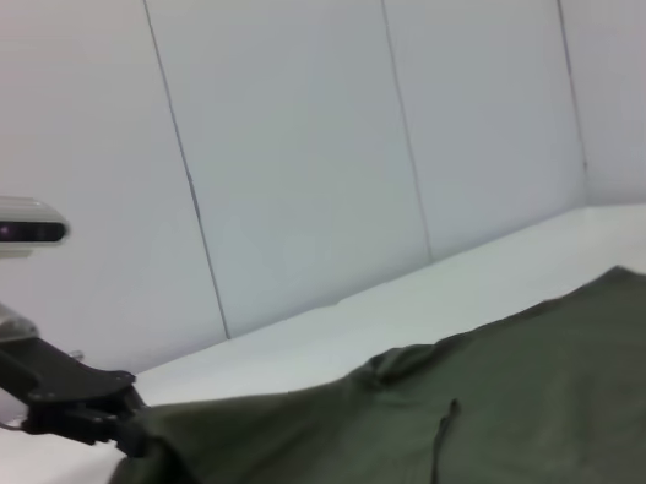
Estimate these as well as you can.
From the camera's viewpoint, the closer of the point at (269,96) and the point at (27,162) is the point at (27,162).
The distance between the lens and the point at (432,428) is 57.4 cm.
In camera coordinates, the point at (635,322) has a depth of 71.3 cm.
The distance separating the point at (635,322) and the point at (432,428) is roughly 26.3 cm.
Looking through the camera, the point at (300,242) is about 108.7 cm away.
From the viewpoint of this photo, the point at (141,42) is 94.5 cm away.
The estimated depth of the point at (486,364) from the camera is 68.5 cm.
